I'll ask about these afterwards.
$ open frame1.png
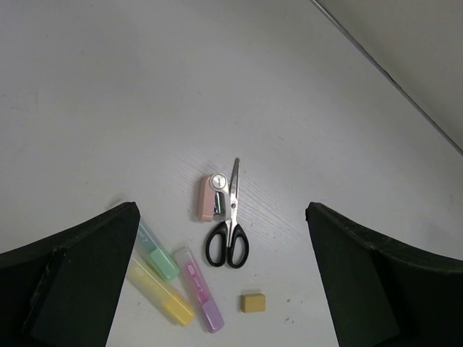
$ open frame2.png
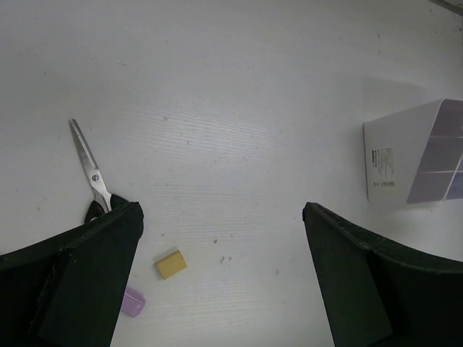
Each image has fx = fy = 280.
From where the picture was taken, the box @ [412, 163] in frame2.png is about 412 mm away.
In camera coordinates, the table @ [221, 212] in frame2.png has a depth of 384 mm.
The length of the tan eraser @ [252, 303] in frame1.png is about 37 mm.
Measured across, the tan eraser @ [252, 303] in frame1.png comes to 26 mm.
